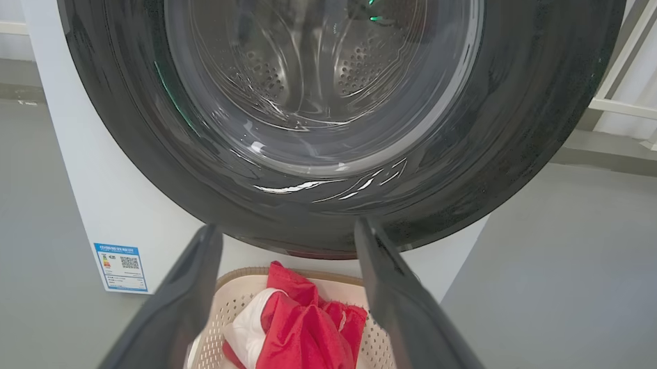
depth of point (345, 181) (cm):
40
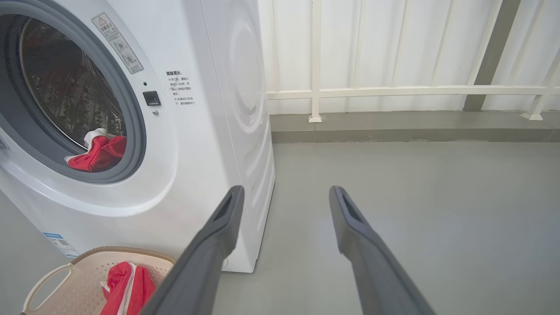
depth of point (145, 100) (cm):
32
